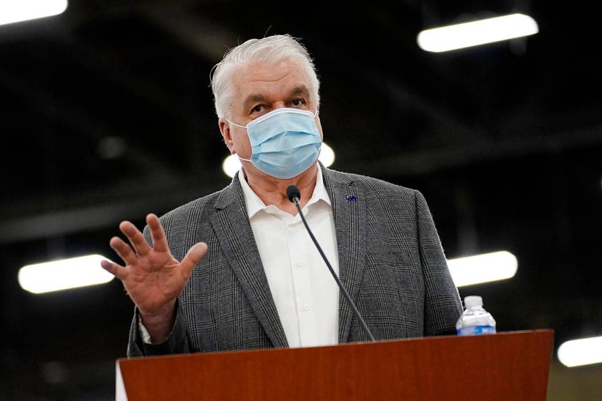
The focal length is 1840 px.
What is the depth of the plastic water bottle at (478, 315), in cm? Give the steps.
Edges: (455, 325), (496, 325)
Physical size ≈ 7.8 cm
Size in pixels = 496 − 455 = 41 px
Depth = focal length × physical size / size in pixels = 1840 × 7.8 / 41 = 350.0 cm
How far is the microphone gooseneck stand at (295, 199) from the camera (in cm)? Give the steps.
Edges: (291, 185), (371, 341)
Physical size ≈ 35.4 cm
Size in pixels = √((371 − 291)² + (341 − 185)²) = 175 px
Depth = focal length × physical size / size in pixels = 1840 × 35.4 / 175 = 372.2 cm
